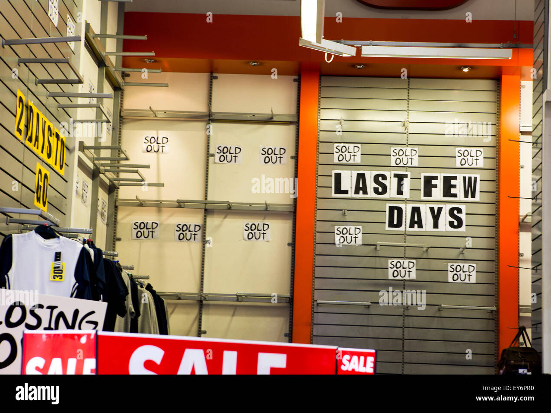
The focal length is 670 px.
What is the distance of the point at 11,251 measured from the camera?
4.33m

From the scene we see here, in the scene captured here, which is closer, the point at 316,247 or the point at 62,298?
the point at 62,298

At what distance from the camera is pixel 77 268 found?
15.1ft

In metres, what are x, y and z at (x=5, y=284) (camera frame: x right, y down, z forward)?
(-1.73, 0.50, 4.30)

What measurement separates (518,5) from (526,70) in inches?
34.9

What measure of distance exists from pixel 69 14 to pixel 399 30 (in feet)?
14.0

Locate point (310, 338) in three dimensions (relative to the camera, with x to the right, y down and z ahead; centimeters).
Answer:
(44, 164, 832)

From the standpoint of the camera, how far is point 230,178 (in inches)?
344

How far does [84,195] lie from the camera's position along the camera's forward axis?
24.0 ft

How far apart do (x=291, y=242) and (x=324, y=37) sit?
2.65m

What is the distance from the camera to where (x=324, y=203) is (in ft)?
28.3

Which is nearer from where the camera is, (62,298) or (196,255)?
(62,298)

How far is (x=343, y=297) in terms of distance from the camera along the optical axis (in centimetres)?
844

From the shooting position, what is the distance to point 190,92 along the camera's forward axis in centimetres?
898

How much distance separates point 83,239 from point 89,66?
285 cm

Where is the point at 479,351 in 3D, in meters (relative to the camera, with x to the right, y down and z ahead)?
(2.51, 1.78, 8.28)

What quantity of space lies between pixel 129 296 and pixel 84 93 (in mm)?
1944

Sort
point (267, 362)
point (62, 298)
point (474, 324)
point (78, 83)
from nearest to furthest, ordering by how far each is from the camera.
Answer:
1. point (267, 362)
2. point (62, 298)
3. point (78, 83)
4. point (474, 324)

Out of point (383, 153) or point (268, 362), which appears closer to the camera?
point (268, 362)

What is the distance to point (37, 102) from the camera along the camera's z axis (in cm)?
540

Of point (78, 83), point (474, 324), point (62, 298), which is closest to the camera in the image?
point (62, 298)

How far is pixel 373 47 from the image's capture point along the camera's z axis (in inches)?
262

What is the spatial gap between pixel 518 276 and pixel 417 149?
6.62 ft
